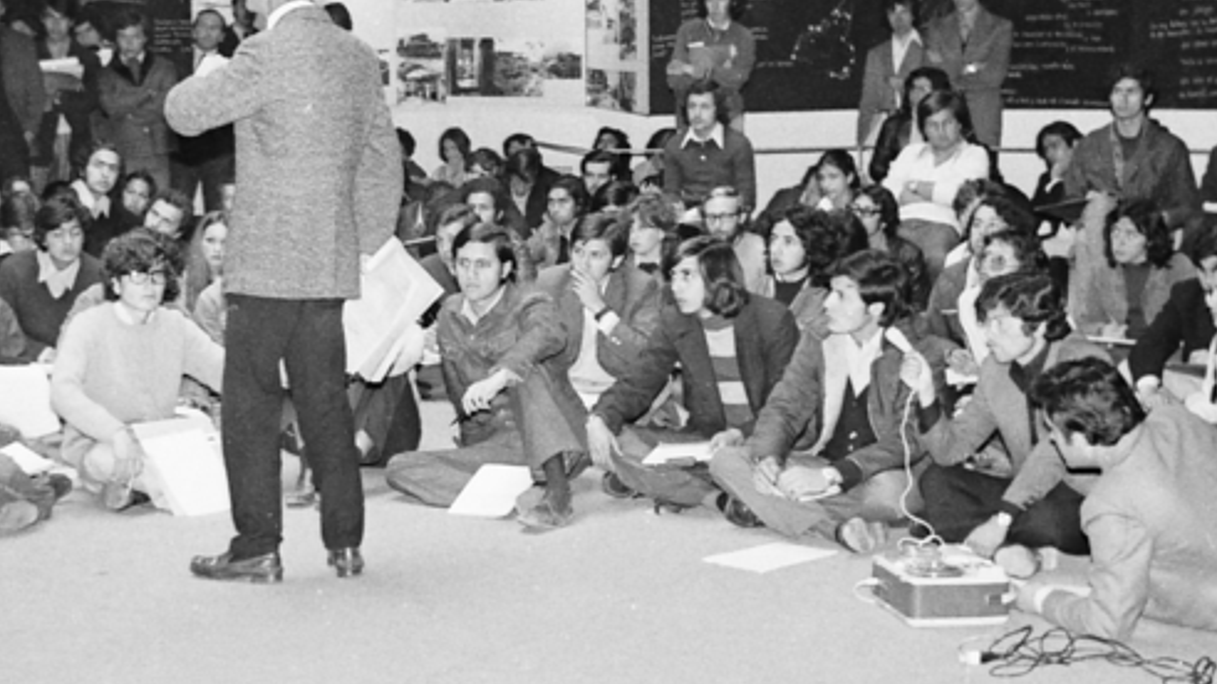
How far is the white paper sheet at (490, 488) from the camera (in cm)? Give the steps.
Edges: (447, 512), (530, 473)
True span ~ 28.4 cm
Span in pixels = sqrt((530 - 447)**2 + (512 - 473)**2) = 92 px
Focal length ~ 2060 px
Distance from the camera = focal length * true span / span in pixels = 2060 * 28.4 / 92 = 635.9 cm
